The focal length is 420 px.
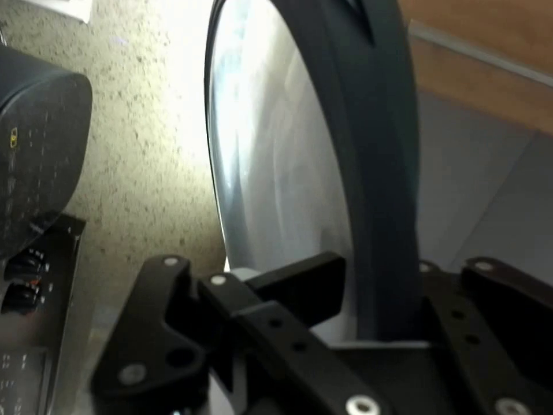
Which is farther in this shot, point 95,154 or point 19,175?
point 95,154

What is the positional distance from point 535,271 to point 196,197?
550 mm

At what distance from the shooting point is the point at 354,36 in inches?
3.84

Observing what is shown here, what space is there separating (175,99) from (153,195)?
180 mm

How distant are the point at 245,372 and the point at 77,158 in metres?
0.66

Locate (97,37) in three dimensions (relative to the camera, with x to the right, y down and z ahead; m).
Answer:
(-0.278, -0.264, 0.647)

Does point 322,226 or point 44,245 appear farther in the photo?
point 44,245

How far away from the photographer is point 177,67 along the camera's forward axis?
670 mm

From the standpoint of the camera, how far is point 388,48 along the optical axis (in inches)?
3.87

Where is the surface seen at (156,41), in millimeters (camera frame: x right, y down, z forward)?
(-187, -259, 653)

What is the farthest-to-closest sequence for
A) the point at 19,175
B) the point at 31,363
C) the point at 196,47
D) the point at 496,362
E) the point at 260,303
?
1. the point at 31,363
2. the point at 196,47
3. the point at 19,175
4. the point at 260,303
5. the point at 496,362

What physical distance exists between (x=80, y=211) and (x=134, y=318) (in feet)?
2.44

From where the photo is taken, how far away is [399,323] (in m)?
0.11

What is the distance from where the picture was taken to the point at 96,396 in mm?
76

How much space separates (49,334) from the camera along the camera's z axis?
2.484 feet

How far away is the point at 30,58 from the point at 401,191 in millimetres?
614

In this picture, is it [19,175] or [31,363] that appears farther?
[31,363]

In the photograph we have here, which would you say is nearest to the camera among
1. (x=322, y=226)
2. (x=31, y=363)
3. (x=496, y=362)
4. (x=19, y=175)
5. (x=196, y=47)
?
(x=496, y=362)

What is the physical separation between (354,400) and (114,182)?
2.445 ft

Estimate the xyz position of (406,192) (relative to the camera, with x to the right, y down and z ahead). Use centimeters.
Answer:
(3.1, -0.4, 10.3)

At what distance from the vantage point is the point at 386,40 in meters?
0.10

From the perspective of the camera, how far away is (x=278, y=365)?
84mm

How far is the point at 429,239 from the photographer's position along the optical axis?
80.0cm
